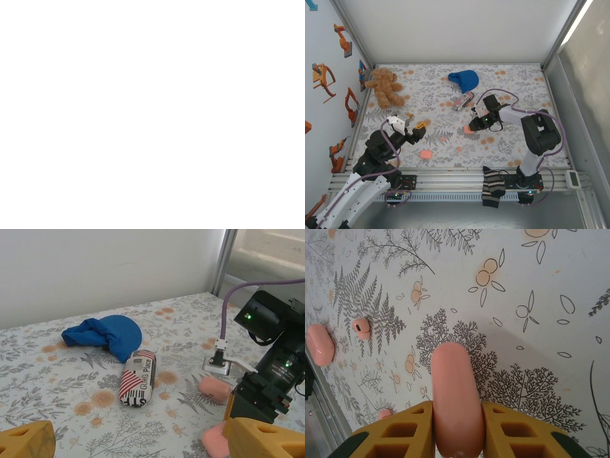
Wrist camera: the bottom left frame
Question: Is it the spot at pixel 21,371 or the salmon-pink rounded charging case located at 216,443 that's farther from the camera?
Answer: The more distant is the spot at pixel 21,371.

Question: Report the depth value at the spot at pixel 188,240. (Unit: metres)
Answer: That's 0.845 m.

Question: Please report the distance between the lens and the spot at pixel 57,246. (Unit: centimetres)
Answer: The camera is 60.5 cm from the spot at pixel 57,246.

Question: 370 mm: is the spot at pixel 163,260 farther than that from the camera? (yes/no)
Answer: Yes

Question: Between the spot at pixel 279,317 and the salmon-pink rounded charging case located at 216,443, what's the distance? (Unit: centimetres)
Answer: The distance is about 20.8 cm.

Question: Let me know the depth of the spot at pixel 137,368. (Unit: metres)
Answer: About 0.489 m from the camera.

